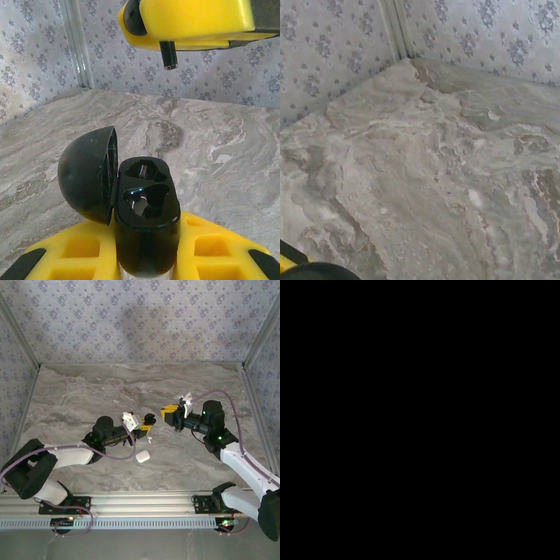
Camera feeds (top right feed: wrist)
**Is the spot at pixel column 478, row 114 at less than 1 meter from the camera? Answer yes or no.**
Yes

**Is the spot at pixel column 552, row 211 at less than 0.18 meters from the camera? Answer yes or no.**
No

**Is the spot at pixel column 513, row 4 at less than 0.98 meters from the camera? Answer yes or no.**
Yes

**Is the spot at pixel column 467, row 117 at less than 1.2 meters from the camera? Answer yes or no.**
Yes

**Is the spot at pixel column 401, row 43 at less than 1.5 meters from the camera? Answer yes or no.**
Yes

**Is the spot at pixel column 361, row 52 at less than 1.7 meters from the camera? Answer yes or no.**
Yes

